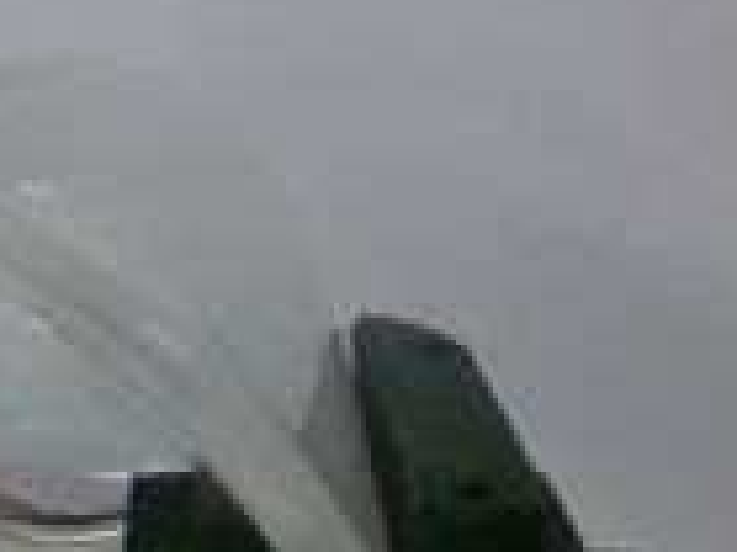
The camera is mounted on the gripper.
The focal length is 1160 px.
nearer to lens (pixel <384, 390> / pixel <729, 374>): Pixel <384, 390>.
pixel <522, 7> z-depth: 214 millimetres.
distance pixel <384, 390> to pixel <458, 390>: 6 millimetres.
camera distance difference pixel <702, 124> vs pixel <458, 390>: 108 millimetres.
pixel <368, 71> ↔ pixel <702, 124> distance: 57 millimetres.
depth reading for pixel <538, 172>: 202 millimetres.
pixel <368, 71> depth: 211 millimetres.
